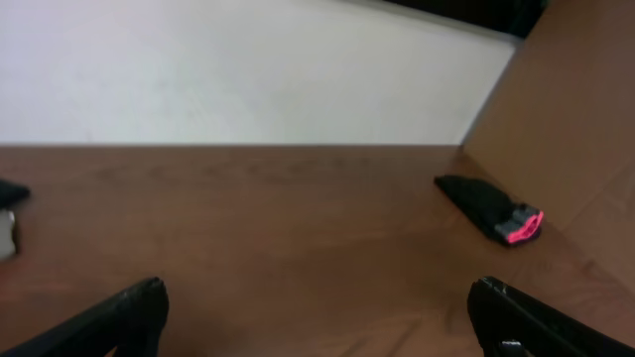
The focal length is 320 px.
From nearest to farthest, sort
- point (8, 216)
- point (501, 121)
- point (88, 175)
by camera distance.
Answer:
point (8, 216) → point (88, 175) → point (501, 121)

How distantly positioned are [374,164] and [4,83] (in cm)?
79.5

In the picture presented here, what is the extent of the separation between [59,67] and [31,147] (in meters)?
0.174

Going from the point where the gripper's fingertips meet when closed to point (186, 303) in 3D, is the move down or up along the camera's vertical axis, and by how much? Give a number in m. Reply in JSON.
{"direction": "down", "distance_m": 0.145}

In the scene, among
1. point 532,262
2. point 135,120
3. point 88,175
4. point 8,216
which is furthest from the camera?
point 532,262

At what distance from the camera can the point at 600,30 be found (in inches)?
32.15

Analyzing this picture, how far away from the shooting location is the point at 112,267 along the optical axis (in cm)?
47.2

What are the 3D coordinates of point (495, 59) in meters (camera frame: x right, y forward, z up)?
(0.542, 0.989, 0.373)

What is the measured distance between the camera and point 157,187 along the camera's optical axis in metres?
0.622

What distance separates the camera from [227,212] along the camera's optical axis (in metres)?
0.618

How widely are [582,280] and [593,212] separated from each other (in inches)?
7.61

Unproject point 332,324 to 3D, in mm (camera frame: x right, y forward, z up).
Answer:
(19, 494, -224)

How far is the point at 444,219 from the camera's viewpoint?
0.788 metres

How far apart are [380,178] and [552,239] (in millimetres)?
484

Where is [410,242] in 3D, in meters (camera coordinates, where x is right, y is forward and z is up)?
(0.192, 0.691, -0.135)

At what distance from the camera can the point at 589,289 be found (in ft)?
2.376

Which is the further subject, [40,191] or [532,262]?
[532,262]

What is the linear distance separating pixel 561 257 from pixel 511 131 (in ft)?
1.340

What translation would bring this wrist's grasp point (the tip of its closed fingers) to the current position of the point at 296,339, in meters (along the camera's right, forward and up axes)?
(-0.034, 0.365, -0.196)

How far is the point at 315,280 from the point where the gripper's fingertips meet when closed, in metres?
0.476

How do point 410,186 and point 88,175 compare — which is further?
point 410,186

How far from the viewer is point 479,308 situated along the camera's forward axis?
0.091 meters

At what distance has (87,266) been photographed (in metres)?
0.464

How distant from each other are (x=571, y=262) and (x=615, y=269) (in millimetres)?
104

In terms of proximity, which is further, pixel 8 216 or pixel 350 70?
pixel 350 70

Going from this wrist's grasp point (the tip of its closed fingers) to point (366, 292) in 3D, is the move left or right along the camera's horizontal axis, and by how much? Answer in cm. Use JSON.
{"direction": "right", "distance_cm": 8.1}

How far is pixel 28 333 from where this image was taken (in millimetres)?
381
